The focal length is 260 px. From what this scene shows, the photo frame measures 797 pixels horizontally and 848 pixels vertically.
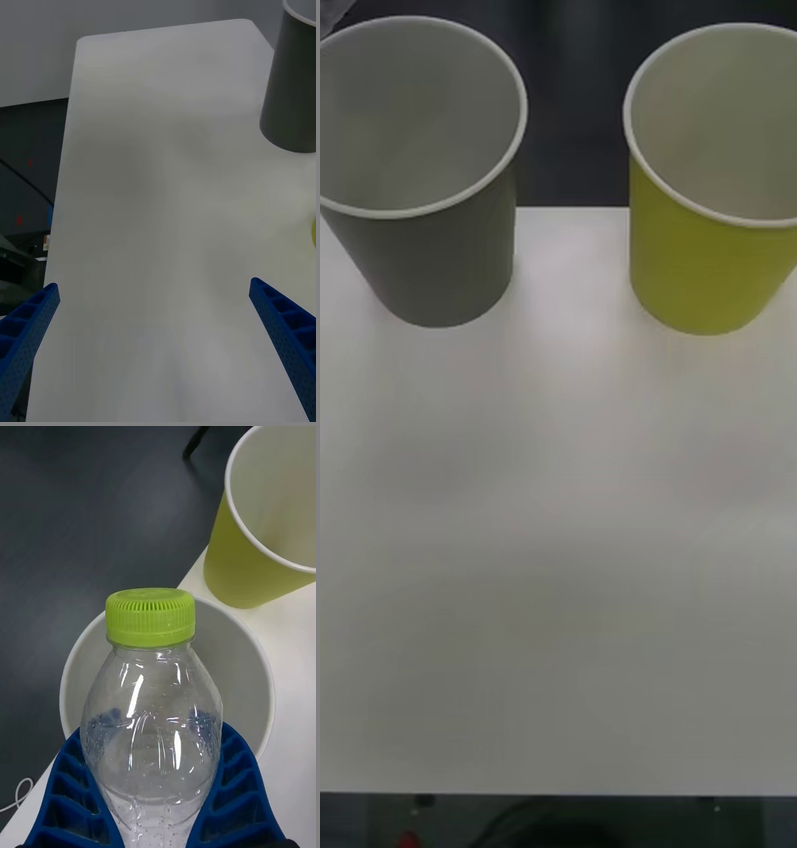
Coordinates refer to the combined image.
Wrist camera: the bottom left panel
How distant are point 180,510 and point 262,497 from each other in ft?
3.483

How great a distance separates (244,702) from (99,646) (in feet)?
0.577

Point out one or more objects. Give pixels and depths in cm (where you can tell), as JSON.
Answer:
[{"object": "gray bin", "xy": [72, 669], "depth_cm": 24.7}, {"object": "plastic bottle", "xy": [154, 703]}, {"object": "green bin", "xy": [243, 577], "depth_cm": 36.1}]

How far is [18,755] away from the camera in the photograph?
1.147 meters

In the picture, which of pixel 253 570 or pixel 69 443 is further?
pixel 69 443

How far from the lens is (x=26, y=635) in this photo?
4.025 ft

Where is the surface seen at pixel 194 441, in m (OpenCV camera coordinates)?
(0.196, -1.021, 1.332)

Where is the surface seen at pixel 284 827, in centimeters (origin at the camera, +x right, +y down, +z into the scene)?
(22.0, 32.7, 44.4)

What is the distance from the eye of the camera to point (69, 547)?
1310 millimetres

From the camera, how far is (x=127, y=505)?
4.465 ft

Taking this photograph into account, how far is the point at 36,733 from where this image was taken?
1.164 m

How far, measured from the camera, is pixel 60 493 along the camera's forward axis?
1.357m

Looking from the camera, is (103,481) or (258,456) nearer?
(258,456)

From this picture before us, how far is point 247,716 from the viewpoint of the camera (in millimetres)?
283

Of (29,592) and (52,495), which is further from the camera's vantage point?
(52,495)

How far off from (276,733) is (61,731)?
99.0cm

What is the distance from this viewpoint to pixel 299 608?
516 millimetres

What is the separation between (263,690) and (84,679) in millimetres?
188
